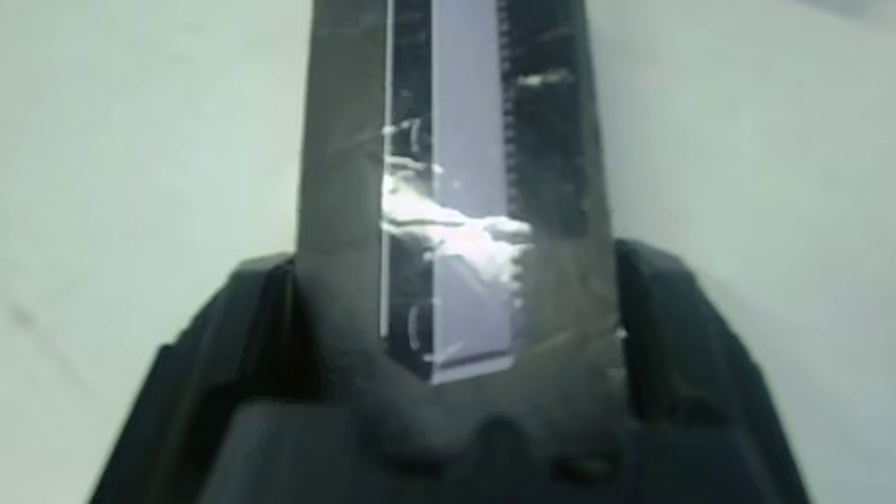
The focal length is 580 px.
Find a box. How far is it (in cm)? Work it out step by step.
Position in the image: (453, 258)
Edges: (300, 205), (601, 169)
Size in pixels = √((601 − 300)² + (205 − 169)²) = 303 px
Physical size ≈ 5.0 cm
Distance from the camera = focal length × physical size / size in pixels = 580 × 5.0 / 303 = 9.6 cm
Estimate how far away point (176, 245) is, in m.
0.132
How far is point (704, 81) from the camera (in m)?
0.129
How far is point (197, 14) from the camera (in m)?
0.152
